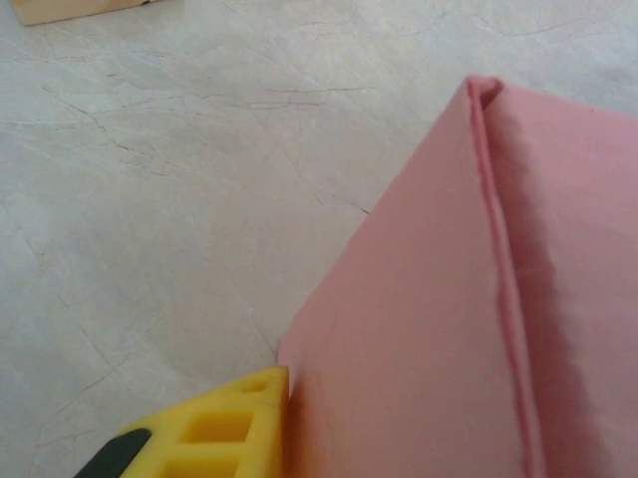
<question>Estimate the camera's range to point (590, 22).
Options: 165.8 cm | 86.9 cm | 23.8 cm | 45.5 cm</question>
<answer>23.8 cm</answer>
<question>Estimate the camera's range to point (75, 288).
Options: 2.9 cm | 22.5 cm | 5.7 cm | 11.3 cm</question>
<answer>11.3 cm</answer>
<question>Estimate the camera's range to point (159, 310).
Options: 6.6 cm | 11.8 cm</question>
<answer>11.8 cm</answer>
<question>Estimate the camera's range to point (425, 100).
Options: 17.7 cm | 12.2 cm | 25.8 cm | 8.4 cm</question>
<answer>17.7 cm</answer>
